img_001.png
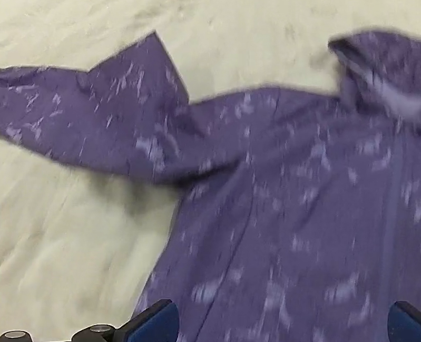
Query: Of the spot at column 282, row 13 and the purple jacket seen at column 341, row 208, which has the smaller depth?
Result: The purple jacket seen at column 341, row 208
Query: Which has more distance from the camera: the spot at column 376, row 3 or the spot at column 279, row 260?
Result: The spot at column 376, row 3
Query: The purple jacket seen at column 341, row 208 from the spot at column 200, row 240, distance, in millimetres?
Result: 153 millimetres
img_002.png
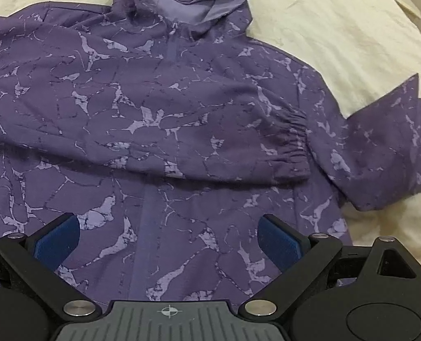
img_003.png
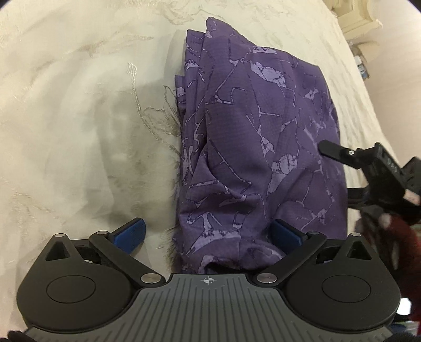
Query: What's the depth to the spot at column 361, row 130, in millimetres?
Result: 453 millimetres
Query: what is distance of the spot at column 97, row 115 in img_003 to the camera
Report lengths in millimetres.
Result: 115 millimetres
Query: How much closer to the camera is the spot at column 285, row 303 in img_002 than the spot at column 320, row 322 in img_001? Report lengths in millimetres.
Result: 239 millimetres
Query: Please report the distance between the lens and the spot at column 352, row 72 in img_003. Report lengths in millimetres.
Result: 607 millimetres
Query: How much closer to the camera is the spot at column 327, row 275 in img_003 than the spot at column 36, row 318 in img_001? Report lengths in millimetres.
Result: 252 millimetres
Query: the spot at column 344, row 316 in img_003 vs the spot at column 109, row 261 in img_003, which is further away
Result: The spot at column 109, row 261 in img_003
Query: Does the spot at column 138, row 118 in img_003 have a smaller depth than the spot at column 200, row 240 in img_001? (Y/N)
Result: Y
